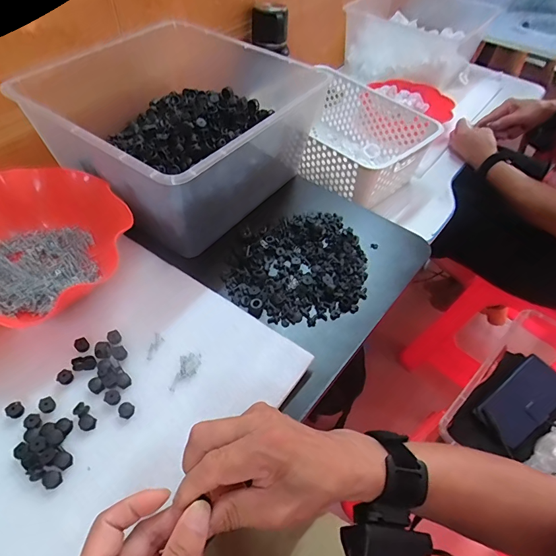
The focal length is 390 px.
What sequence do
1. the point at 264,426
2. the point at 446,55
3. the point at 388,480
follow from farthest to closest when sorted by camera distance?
the point at 446,55, the point at 388,480, the point at 264,426

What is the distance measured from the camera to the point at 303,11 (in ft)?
3.525

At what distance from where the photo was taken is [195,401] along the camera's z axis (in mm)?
360

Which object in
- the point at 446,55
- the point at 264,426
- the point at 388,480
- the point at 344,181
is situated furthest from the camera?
the point at 446,55

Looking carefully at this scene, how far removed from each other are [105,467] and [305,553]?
249 millimetres

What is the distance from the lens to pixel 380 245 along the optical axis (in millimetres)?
523

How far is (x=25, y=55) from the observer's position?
478 mm

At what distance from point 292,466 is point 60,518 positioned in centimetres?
19.8

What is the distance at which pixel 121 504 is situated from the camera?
24.7cm

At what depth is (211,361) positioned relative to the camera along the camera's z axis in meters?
0.385

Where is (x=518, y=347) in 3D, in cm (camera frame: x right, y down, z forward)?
(76.7, 22.6, 125.4)

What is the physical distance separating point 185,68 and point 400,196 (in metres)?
0.438

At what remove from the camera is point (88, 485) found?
1.015ft

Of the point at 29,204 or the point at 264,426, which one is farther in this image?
the point at 29,204

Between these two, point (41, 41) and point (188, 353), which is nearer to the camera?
point (188, 353)

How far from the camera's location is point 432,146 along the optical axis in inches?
30.91

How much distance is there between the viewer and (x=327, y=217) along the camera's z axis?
1.798 feet

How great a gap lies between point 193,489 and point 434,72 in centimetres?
96.3

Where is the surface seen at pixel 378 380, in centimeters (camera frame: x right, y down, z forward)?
(32.7, 33.7, 126.5)

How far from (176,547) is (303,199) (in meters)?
0.459

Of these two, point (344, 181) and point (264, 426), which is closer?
point (264, 426)

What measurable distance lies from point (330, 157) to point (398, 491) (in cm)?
51.6

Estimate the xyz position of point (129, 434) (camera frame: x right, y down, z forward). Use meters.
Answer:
(-0.135, 0.143, 0.340)
